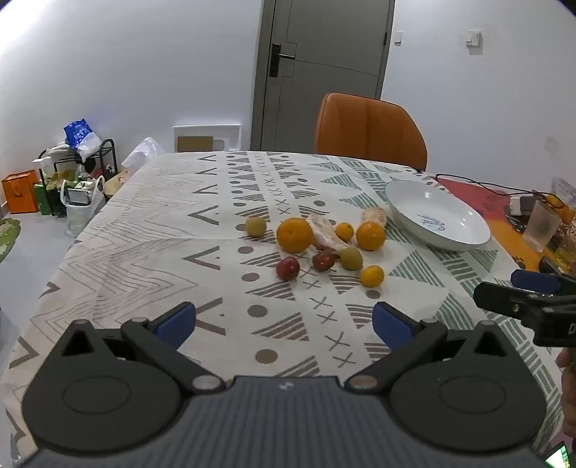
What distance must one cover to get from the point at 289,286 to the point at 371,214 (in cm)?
19.9

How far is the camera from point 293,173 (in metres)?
0.517

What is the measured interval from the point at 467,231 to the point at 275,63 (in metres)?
1.578

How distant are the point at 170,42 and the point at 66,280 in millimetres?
1706

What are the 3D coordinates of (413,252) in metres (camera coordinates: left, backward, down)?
(-0.178, -0.344, 0.017)

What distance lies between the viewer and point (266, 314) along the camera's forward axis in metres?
0.241

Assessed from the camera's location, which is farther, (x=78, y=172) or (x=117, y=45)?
(x=78, y=172)

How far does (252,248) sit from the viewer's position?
32.1 centimetres

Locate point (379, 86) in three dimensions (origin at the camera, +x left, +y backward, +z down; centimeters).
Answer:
(-68.0, -161.3, -110.4)

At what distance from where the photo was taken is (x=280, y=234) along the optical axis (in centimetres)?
31.1

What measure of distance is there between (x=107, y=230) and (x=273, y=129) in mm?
1590

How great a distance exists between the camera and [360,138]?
88.9cm

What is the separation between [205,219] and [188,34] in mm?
1615

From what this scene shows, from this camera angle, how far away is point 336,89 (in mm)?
1602

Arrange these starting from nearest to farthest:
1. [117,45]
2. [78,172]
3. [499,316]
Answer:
[499,316] → [117,45] → [78,172]

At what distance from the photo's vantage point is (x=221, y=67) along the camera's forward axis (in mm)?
1406

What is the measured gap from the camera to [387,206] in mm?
453

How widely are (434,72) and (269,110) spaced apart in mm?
1074

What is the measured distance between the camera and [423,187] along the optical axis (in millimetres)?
473

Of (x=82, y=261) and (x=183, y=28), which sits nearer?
(x=82, y=261)

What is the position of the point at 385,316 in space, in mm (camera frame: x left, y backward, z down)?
(-51, -127, 39)

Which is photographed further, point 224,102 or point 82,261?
point 224,102

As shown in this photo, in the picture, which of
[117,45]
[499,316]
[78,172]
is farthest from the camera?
[78,172]
